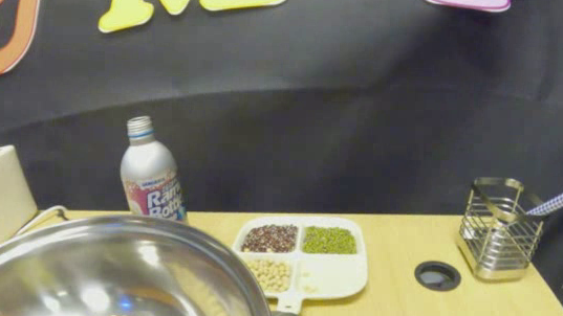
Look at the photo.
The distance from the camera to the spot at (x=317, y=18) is five hundred thirty-six millimetres.
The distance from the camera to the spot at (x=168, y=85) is five hundred ninety-two millimetres.
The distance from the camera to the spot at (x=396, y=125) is five hundred sixty-nine millimetres.
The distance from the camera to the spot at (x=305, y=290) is three hundred seventeen millimetres.
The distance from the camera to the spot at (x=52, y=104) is six hundred six millimetres.
